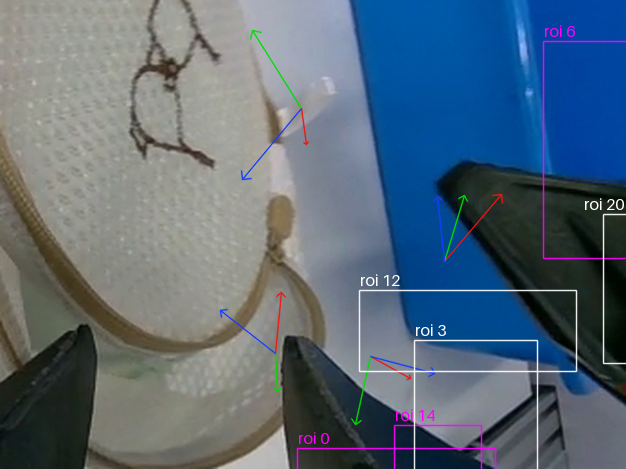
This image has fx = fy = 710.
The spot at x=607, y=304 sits 23.9 centimeters from the camera.
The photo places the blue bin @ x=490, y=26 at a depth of 44.6 centimeters.
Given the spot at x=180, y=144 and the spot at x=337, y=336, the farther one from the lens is the spot at x=337, y=336.
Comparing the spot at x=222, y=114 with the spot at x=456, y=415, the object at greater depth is the spot at x=456, y=415.
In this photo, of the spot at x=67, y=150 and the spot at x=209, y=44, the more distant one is the spot at x=209, y=44.
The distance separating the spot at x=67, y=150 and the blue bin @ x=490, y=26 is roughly 35.3 centimeters.
